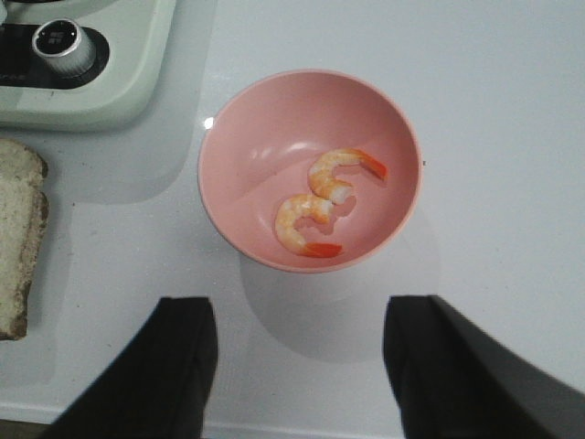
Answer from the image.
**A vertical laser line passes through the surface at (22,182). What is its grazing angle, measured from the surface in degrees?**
87 degrees

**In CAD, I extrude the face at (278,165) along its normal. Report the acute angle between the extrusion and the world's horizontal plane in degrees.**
69 degrees

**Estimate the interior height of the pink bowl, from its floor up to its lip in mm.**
51 millimeters

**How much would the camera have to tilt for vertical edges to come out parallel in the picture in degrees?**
70 degrees

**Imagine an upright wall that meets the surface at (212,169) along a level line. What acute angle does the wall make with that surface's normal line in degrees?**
63 degrees

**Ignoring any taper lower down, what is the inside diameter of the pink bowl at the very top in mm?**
129 millimeters

